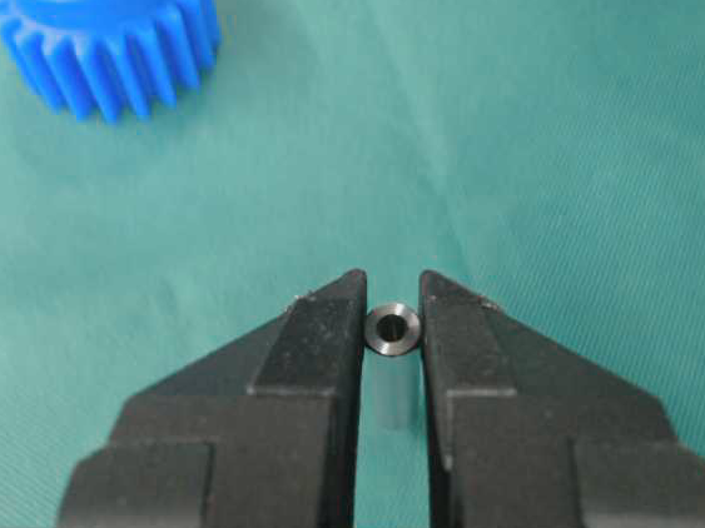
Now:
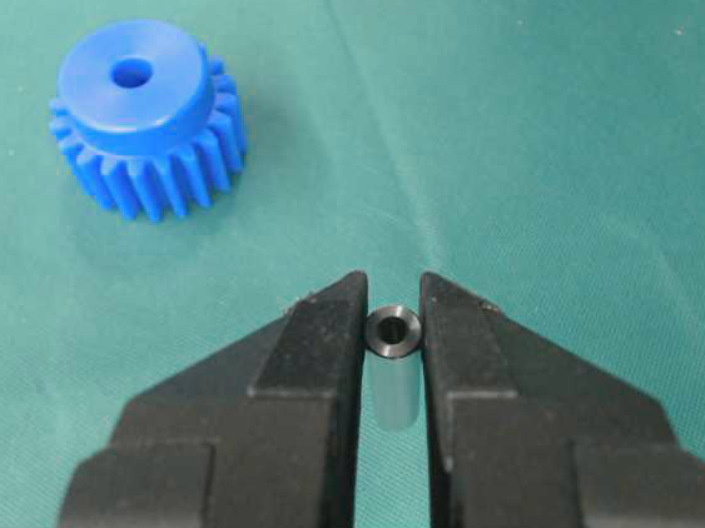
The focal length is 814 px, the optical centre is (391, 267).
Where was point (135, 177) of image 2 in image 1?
[84, 58]
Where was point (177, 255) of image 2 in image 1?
[136, 161]
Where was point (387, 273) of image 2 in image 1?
[384, 179]
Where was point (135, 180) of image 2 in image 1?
[84, 63]
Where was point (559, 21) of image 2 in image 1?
out of view
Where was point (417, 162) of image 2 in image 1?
[418, 55]
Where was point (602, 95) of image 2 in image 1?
out of view
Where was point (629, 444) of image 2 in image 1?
on the gripper
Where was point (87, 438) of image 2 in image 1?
[26, 369]
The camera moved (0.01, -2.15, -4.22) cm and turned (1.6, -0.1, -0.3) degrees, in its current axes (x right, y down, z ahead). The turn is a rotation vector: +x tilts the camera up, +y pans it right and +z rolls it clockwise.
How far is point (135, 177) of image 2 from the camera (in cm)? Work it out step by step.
Same point in image 1: (84, 58)
Lens distortion: small
With the camera's turn undone = (84, 58) rotated by (-1.6, 0.1, 0.3) degrees = (89, 81)
Shift in y = 81 - 177 = -96 px
Pixels from centre = 81 - 267 = -186 px
Depth = (focal length × move down - pixels from centre × move ahead) / shift = (814 × (-2.15) - (-186) × (-4.22)) / (-96) = (-1750.1 - 784.92) / (-96) = -2535.02 / (-96) = 26.4 cm
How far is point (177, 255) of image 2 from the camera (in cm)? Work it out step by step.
Same point in image 1: (136, 161)
Lens distortion: small
With the camera's turn undone = (136, 161) rotated by (-1.6, 0.1, 0.3) degrees = (139, 183)
Shift in y = 183 - 255 = -72 px
Pixels from centre = 183 - 267 = -84 px
Depth = (focal length × move down - pixels from centre × move ahead) / shift = (814 × (-2.15) - (-84) × (-4.22)) / (-72) = (-1750.1 - 354.48) / (-72) = -2104.58 / (-72) = 29.2 cm
